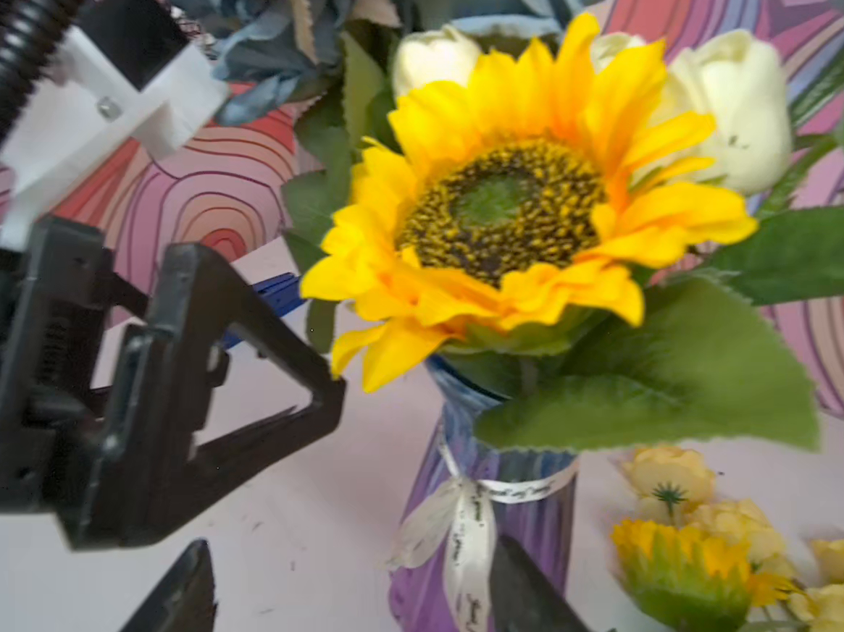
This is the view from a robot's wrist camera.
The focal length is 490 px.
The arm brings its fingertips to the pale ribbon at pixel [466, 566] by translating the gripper 4.2 cm right, 9.0 cm down and 6.4 cm forward.
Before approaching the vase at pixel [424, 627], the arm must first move 3.5 cm right and 18.5 cm down.
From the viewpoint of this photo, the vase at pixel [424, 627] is 26.5 cm away.
